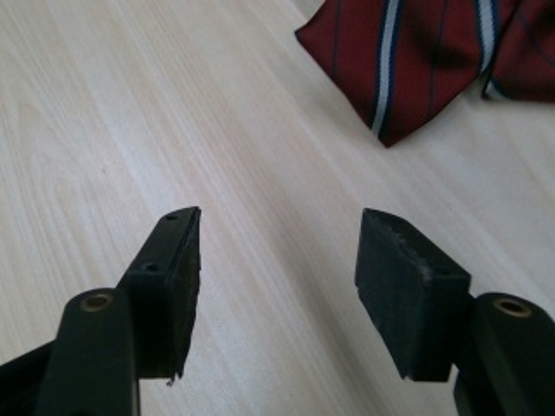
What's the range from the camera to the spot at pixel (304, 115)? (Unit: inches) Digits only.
6.8
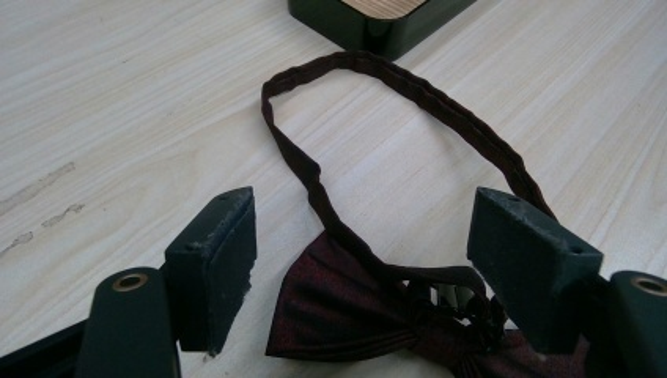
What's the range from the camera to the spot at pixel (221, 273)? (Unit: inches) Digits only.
3.0
